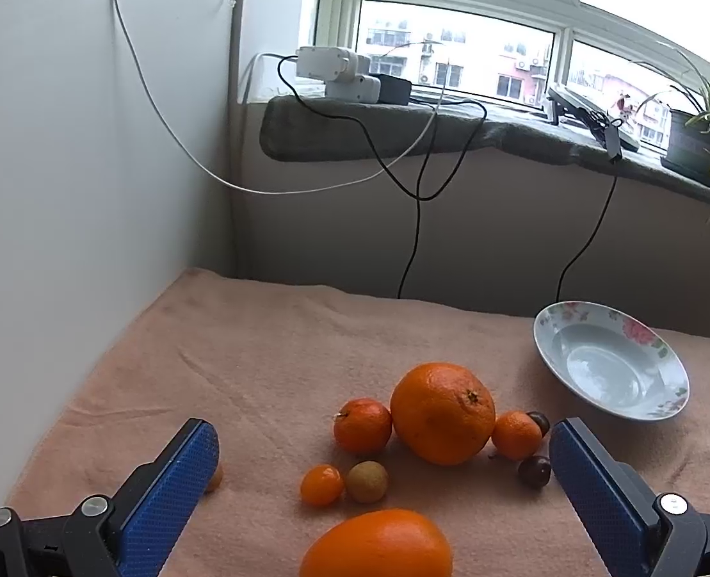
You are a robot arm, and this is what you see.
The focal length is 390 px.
**Question:** What's the camera's distance to the big dimpled orange located at <442, 414>?
**Answer:** 23.0 cm

**Question:** Could you work out the distance between the big dimpled orange located at <442, 414> and the flowered plate located at <611, 369>?
**Answer:** 23.1 cm

**Question:** how far is it the smooth oval orange fruit located at <376, 570> to point <342, 284>
**Answer:** 47.2 cm

**Question:** From where this photo was taken, how far away is the flowered plate located at <611, 369>?
**Answer:** 33.4 cm

**Question:** Work out how far the smooth oval orange fruit located at <376, 570> is from the camera's viewpoint.
**Answer:** 13.6 cm

